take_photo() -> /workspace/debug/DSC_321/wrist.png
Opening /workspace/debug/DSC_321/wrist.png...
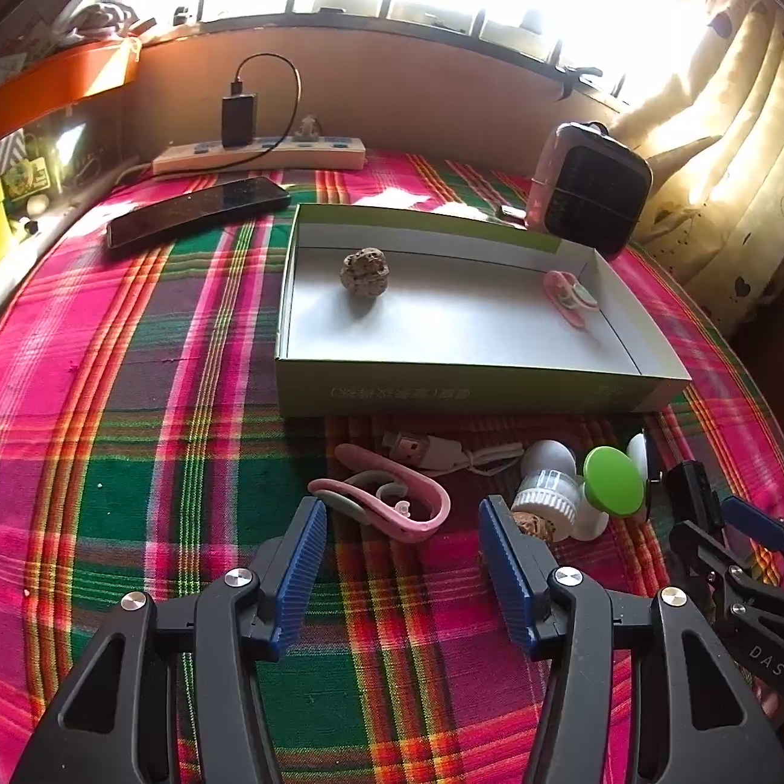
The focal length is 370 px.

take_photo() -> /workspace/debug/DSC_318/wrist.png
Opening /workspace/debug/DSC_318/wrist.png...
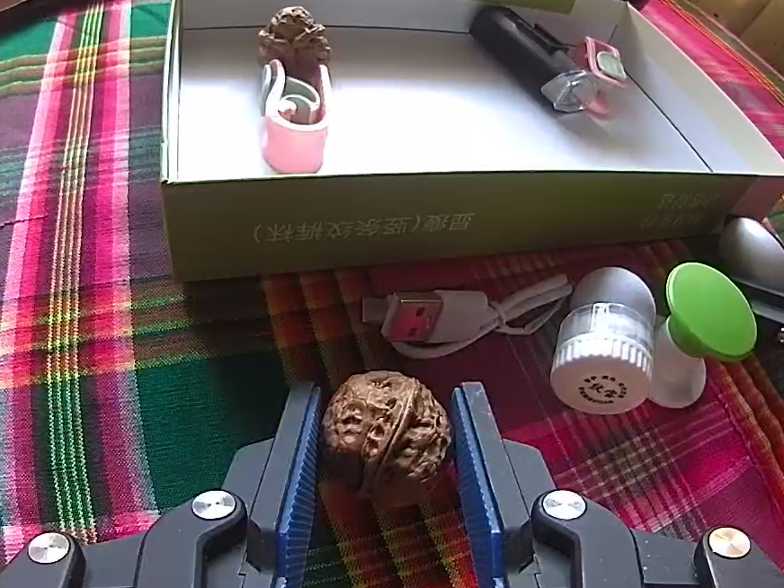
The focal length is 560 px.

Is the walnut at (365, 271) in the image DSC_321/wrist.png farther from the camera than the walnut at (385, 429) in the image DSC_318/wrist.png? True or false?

true

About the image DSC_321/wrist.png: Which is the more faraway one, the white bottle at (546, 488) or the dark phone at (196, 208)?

the dark phone

